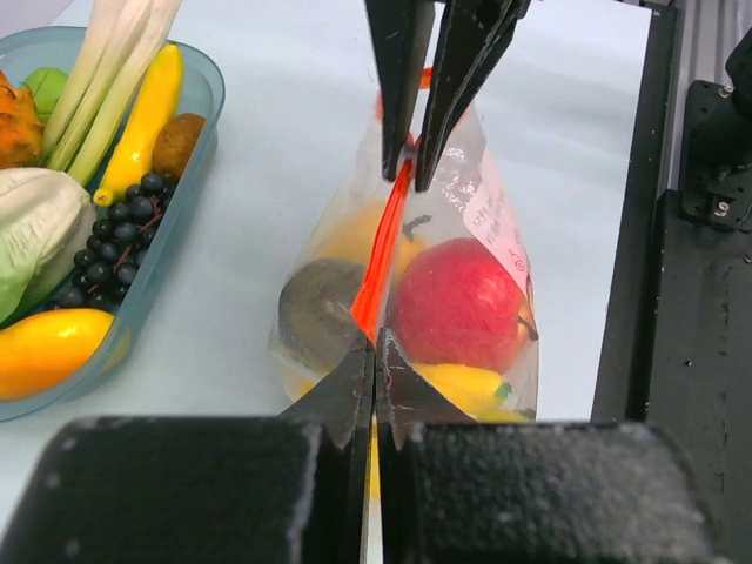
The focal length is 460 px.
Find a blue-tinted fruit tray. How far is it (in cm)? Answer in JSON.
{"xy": [29, 49], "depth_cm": 43.3}
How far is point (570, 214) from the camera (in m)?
0.458
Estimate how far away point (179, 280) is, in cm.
41.1
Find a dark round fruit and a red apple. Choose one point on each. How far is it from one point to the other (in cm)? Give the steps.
Dark round fruit: pixel (317, 326), depth ≈ 24.4 cm
Red apple: pixel (455, 306), depth ≈ 22.7 cm
Difference across the image ≈ 7.1 cm
Depth difference = 24.4 - 22.7 = 1.7 cm
Total distance = √(difference across the image² + depth difference²) = √(7.1² + 1.7²) = 7.3 cm
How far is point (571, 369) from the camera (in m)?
0.390
